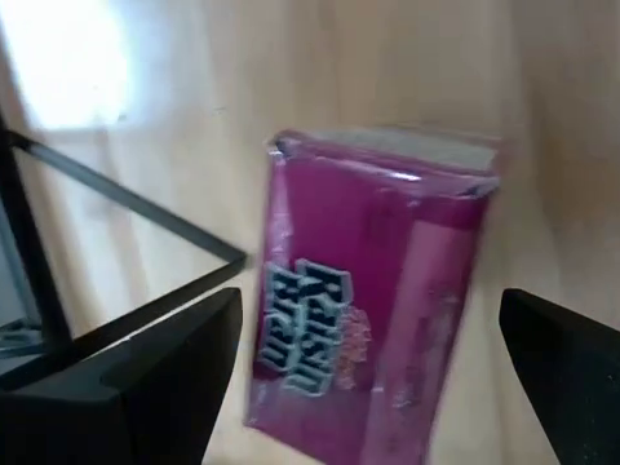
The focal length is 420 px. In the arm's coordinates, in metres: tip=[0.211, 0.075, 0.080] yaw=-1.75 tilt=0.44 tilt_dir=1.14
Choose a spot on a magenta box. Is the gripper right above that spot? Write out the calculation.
Magenta box: at (363, 291)
Where the gripper would land: (377, 308)
Error right in the image: about 0.007 m (as if seen from straight overhead; perspective puts the point's pixel left of the landing spot)
Error up in the image: about 0.017 m
Image right, in the arm's axes = (cos(yaw), sin(yaw)) = (cos(-1.75), sin(-1.75)) = (-0.178, -0.984)
Image up, in the arm's axes = (-sin(yaw), cos(yaw)) = (0.984, -0.178)
Move = error right * image right + error up * image up = 0.007 * (-0.178, -0.984) + 0.017 * (0.984, -0.178) = (0.015, -0.010) m
New position = tip + move = (0.211, 0.075) + (0.015, -0.010) = (0.226, 0.065) m
Length of the move = sqrt(0.015^2 + (-0.010)^2) = 0.018 m
Lined up (within 0.02 m)? 0.018 < 0.02, so yes
